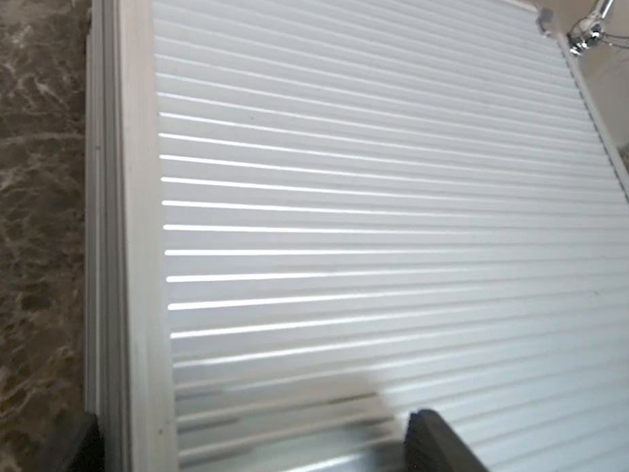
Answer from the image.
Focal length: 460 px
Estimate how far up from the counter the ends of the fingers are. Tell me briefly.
To bring its tips level with the counter, the hand must descend 5.2 cm.
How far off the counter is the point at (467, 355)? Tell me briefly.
Relative to the counter, the height of the point at (467, 355) is 6.4 cm.
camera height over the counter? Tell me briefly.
The camera is 14.9 cm above the counter.
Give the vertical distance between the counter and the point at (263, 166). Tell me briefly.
Relative to the counter, the height of the point at (263, 166) is 6.3 cm.
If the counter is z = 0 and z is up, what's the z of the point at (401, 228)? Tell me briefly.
Relative to the counter, the height of the point at (401, 228) is 6.4 cm.
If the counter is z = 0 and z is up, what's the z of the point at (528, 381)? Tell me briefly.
Measured up from the counter, the point at (528, 381) is at 6.4 cm.
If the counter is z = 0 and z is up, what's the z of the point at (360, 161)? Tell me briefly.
Measured up from the counter, the point at (360, 161) is at 6.3 cm.
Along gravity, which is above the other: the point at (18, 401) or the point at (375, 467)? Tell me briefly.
The one that's higher is the point at (375, 467).
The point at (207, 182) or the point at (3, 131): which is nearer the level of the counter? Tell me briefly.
Of the point at (207, 182) and the point at (3, 131), the point at (3, 131) is lower.
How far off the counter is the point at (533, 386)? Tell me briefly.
The point at (533, 386) is 6.3 cm above the counter.
